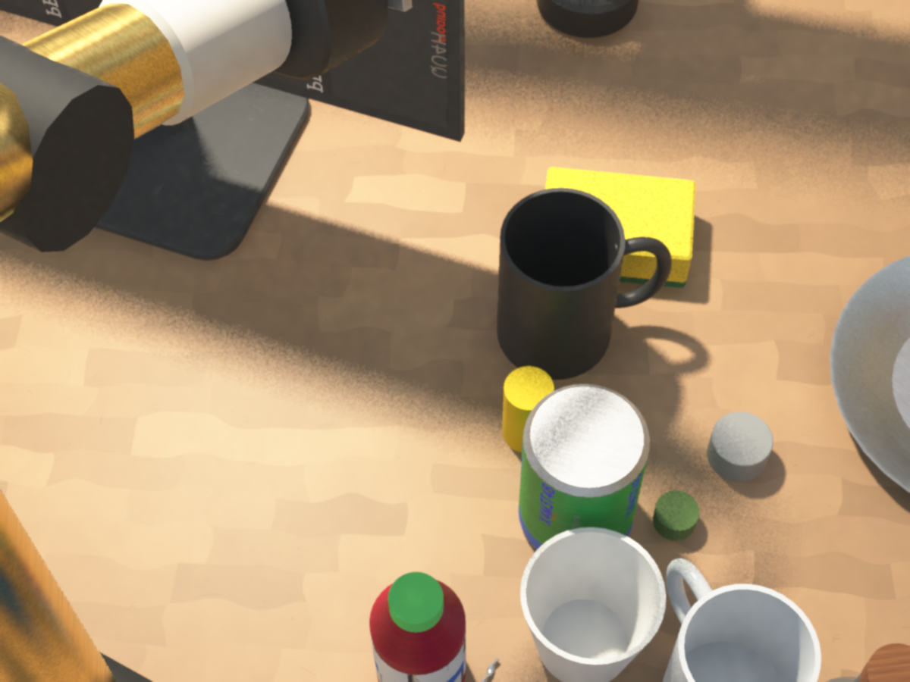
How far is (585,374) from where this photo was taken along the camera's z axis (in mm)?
1037

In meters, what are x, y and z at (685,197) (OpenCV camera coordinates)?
(0.161, -0.100, 1.066)

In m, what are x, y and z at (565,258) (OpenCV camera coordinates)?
(0.075, -0.057, 1.042)

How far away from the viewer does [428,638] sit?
2.750 ft

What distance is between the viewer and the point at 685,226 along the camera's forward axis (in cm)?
105.3

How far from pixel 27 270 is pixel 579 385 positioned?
1.386 ft

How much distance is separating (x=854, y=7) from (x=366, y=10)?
2.188 ft

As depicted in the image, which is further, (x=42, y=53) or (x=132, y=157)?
(x=132, y=157)

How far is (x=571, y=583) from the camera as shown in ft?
3.07

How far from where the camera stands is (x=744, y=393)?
1.03 m

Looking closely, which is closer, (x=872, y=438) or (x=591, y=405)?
(x=591, y=405)

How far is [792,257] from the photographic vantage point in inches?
42.72

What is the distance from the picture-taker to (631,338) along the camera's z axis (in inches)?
41.41

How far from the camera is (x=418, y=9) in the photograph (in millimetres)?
903

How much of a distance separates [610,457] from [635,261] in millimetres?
210

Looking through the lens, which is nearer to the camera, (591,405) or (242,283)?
(591,405)

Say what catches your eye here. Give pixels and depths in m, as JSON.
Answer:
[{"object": "mug", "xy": [566, 256], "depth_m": 1.040}, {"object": "cylinder", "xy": [522, 402], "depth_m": 0.959}]

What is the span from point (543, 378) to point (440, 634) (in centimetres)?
19.8
